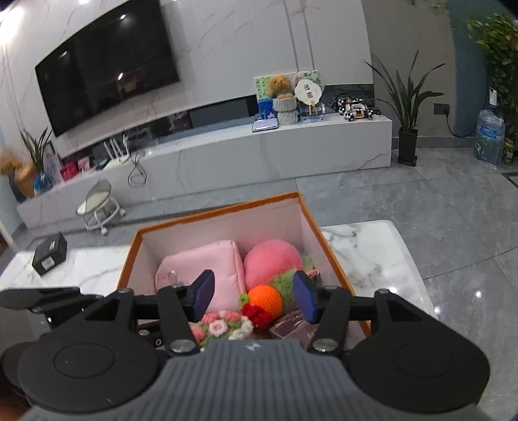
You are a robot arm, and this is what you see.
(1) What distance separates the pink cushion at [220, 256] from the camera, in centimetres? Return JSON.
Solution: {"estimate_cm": 28.2}
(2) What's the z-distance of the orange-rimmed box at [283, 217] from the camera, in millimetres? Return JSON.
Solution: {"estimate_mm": 302}
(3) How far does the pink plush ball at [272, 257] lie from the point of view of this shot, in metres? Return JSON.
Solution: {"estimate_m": 0.279}
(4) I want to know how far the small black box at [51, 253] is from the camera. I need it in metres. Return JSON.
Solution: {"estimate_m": 0.443}
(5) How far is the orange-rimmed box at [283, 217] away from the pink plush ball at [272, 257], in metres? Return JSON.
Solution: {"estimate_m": 0.055}
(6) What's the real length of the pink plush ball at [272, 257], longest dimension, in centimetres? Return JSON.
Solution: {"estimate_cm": 7.0}
